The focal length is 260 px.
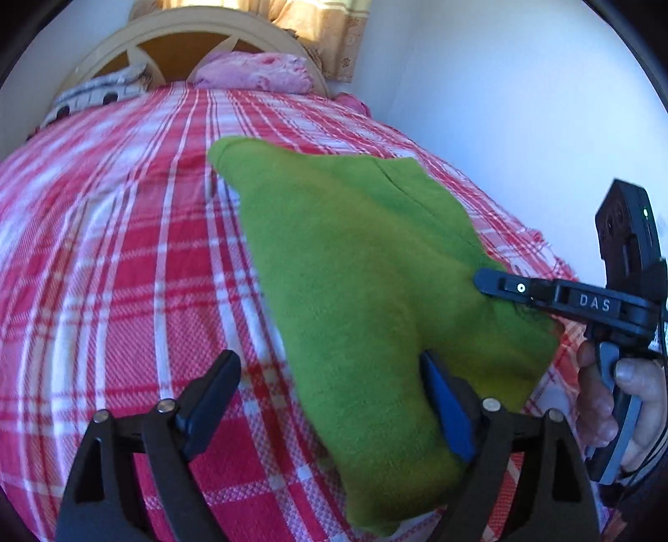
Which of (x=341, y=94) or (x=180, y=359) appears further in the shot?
(x=341, y=94)

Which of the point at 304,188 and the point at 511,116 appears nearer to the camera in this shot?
the point at 304,188

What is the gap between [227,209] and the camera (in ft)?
0.664

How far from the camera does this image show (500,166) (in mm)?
1088

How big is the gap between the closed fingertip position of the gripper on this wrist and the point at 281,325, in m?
0.028

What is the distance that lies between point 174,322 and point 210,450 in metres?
0.071

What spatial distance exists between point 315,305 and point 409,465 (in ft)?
0.253

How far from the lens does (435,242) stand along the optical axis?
179mm

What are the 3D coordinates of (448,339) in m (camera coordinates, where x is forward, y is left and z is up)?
(0.131, -0.069, -0.031)

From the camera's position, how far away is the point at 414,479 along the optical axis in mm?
70

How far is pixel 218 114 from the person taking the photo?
44.1cm

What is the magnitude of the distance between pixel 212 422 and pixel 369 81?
6.632 feet

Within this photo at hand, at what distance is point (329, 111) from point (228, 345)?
814 mm

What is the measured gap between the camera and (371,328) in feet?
0.334

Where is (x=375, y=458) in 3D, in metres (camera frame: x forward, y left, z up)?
(0.077, -0.018, -0.064)

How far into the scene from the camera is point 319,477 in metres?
0.091

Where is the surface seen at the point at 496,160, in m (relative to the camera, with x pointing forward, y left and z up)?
(1.101, -0.979, 0.715)

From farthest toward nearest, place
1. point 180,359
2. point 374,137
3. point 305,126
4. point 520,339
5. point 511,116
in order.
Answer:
point 511,116 > point 374,137 > point 305,126 > point 520,339 > point 180,359

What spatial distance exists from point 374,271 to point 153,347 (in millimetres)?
119

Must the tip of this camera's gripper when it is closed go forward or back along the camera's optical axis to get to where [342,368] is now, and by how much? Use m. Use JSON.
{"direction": "back", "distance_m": 0.035}

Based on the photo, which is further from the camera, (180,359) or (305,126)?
(305,126)

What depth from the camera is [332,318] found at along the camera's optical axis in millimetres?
105

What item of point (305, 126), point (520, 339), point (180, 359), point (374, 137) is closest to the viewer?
point (180, 359)

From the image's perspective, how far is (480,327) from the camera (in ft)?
0.443

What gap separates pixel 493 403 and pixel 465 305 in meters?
0.081

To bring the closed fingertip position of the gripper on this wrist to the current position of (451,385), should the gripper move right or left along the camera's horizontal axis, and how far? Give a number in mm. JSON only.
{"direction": "right", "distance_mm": 47}

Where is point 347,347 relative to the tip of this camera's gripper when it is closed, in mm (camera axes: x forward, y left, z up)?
(-32, -9, 10)
